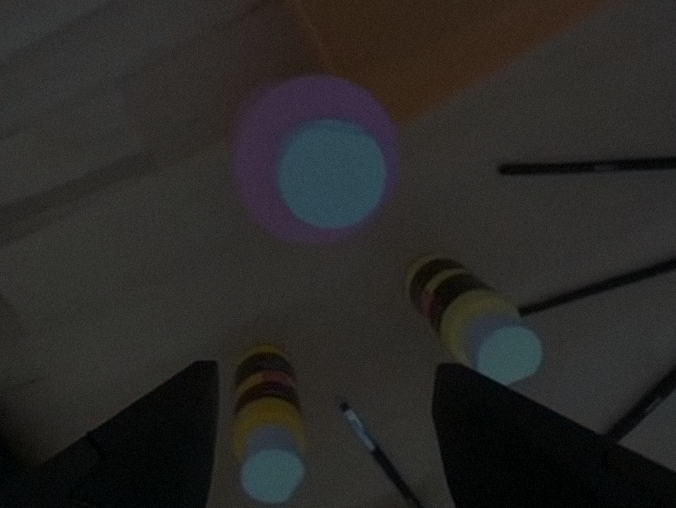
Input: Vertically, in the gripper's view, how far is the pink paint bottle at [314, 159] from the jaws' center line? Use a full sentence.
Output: The vertical component of the pink paint bottle at [314, 159]'s offset from the gripper axis, in the wrist image, is 1.3 in up.
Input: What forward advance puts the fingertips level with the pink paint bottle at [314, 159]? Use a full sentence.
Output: The forward offset of the pink paint bottle at [314, 159] from the gripper's fingertips along the gripper's pointing direction is 2.3 in.
